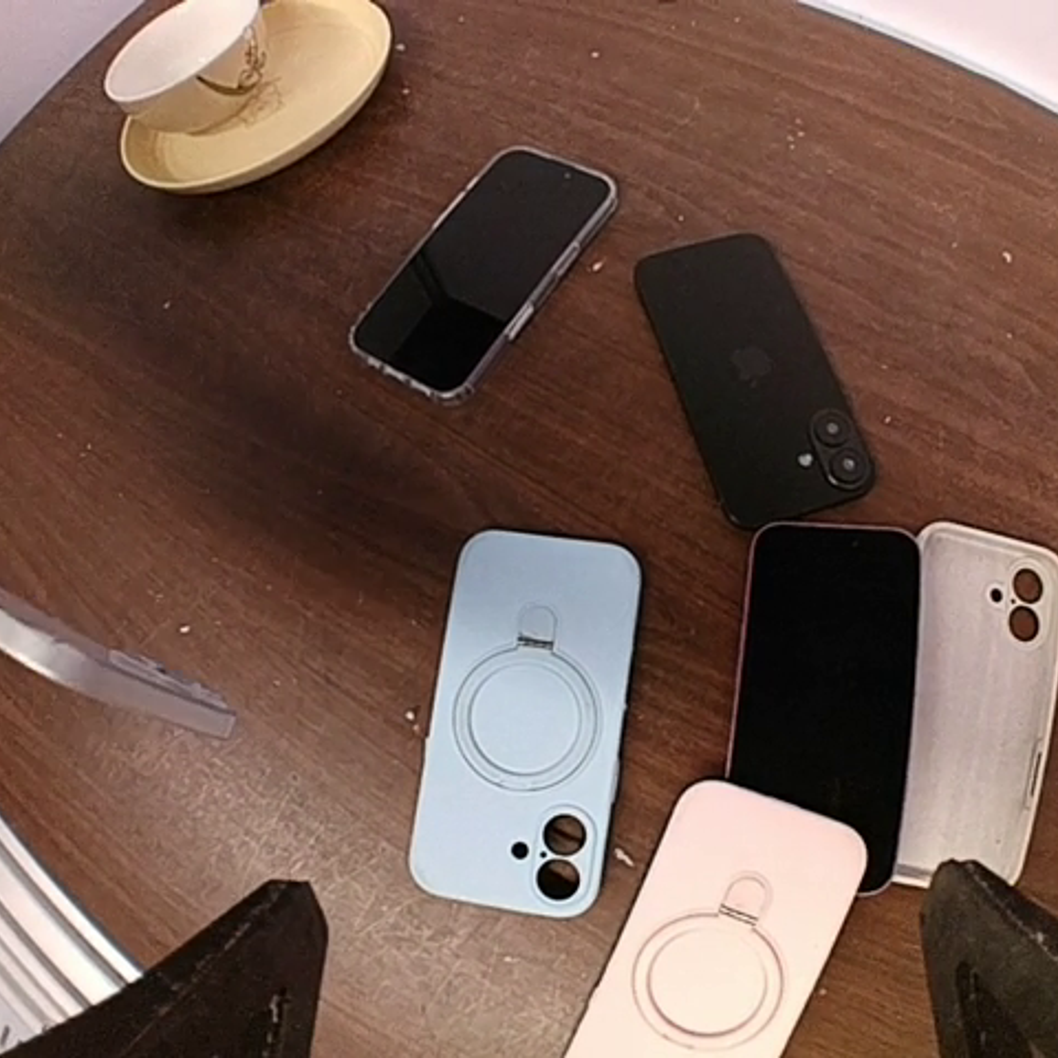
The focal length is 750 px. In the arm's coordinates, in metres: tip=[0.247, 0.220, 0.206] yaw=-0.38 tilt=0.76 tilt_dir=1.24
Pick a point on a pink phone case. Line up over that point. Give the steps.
Pink phone case: pixel (746, 893)
Spot straight below the gripper: (644, 833)
Error right in the picture ≈ 0.037 m
Error up in the picture ≈ -0.023 m
Picture right, in the arm's axes = (cos(yaw), sin(yaw)) = (cos(-0.38), sin(-0.38)) = (0.929, -0.371)
Picture up, in the arm's axes = (-sin(yaw), cos(yaw)) = (0.371, 0.929)
Move = error right * picture right + error up * picture up = 0.037 * (0.929, -0.371) + (-0.023) * (0.371, 0.929) = (0.026, -0.035) m
Target = tip + move = (0.247, 0.220) + (0.026, -0.035) = (0.273, 0.185) m
Length of the move = sqrt(0.026^2 + (-0.035)^2) = 0.044 m
Lined up before moving (within 0.02 m)? 0.044 >= 0.02, so no
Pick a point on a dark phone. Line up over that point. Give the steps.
Dark phone: pixel (770, 419)
Spot straight below the gripper: (644, 833)
Error right in the picture ≈ 0.061 m
Error up in the picture ≈ 0.172 m
Picture right, in the arm's axes = (cos(yaw), sin(yaw)) = (cos(-0.38), sin(-0.38)) = (0.929, -0.371)
Picture up, in the arm's axes = (-sin(yaw), cos(yaw)) = (0.371, 0.929)
Move = error right * picture right + error up * picture up = 0.061 * (0.929, -0.371) + 0.172 * (0.371, 0.929) = (0.120, 0.137) m
Target = tip + move = (0.247, 0.220) + (0.120, 0.137) = (0.367, 0.357) m
Length of the move = sqrt(0.120^2 + 0.137^2) = 0.182 m
Lined up before moving (within 0.02 m)? 0.182 >= 0.02, so no
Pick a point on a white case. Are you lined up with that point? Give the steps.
White case: pixel (986, 684)
Spot straight below the gripper: (644, 833)
Error right in the picture ≈ 0.146 m
Error up in the picture ≈ 0.050 m
Picture right, in the arm's axes = (cos(yaw), sin(yaw)) = (cos(-0.38), sin(-0.38)) = (0.929, -0.371)
Picture up, in the arm's axes = (-sin(yaw), cos(yaw)) = (0.371, 0.929)
Move = error right * picture right + error up * picture up = 0.146 * (0.929, -0.371) + 0.050 * (0.371, 0.929) = (0.154, -0.008) m
Target = tip + move = (0.247, 0.220) + (0.154, -0.008) = (0.401, 0.212) m
Length of the move = sqrt(0.154^2 + (-0.008)^2) = 0.154 m
Lined up (within 0.02 m)? 0.154 >= 0.02, so no
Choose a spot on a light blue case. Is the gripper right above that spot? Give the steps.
Light blue case: pixel (541, 627)
Spot straight below the gripper: (644, 833)
Error right in the picture ≈ -0.038 m
Error up in the picture ≈ 0.083 m
Picture right, in the arm's axes = (cos(yaw), sin(yaw)) = (cos(-0.38), sin(-0.38)) = (0.929, -0.371)
Picture up, in the arm's axes = (-sin(yaw), cos(yaw)) = (0.371, 0.929)
Move = error right * picture right + error up * picture up = -0.038 * (0.929, -0.371) + 0.083 * (0.371, 0.929) = (-0.005, 0.091) m
Target = tip + move = (0.247, 0.220) + (-0.005, 0.091) = (0.242, 0.311) m
Length of the move = sqrt((-0.005)^2 + 0.091^2) = 0.091 m
Lined up (within 0.02 m)? 0.091 >= 0.02, so no
